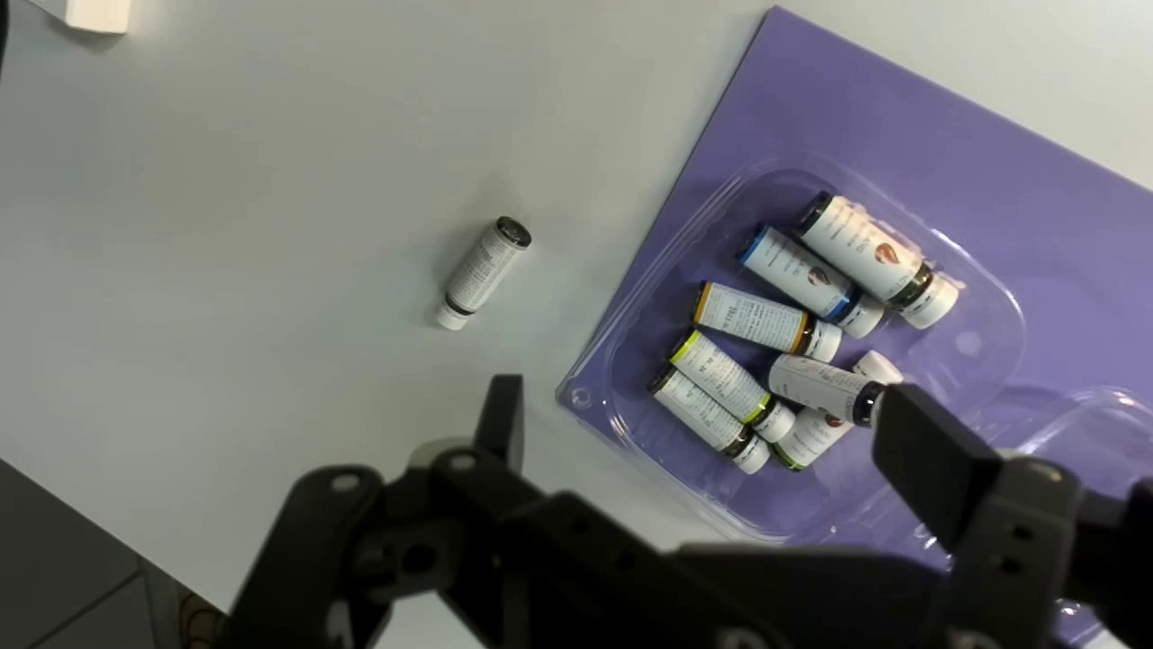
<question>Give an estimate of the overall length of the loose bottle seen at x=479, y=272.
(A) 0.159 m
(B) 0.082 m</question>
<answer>(B) 0.082 m</answer>
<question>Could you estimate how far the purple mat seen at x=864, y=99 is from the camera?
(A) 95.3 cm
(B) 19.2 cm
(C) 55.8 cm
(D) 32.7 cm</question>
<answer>(D) 32.7 cm</answer>
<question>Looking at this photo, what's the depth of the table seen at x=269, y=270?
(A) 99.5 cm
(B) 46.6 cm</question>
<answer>(B) 46.6 cm</answer>
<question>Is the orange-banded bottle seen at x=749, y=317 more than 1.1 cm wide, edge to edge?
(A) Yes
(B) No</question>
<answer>(A) Yes</answer>
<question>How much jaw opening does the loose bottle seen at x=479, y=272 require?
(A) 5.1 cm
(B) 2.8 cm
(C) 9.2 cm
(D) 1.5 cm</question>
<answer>(B) 2.8 cm</answer>
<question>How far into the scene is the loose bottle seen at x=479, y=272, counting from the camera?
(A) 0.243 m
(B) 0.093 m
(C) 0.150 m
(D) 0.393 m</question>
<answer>(D) 0.393 m</answer>
